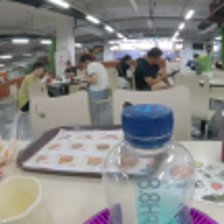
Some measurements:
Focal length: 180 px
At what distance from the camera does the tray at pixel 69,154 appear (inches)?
19.4

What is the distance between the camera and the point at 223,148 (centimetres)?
37.0

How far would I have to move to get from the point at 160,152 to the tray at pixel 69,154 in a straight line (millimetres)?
443

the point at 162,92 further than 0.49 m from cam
Yes

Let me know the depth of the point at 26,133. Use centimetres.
303.1

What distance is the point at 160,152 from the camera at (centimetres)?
8.8

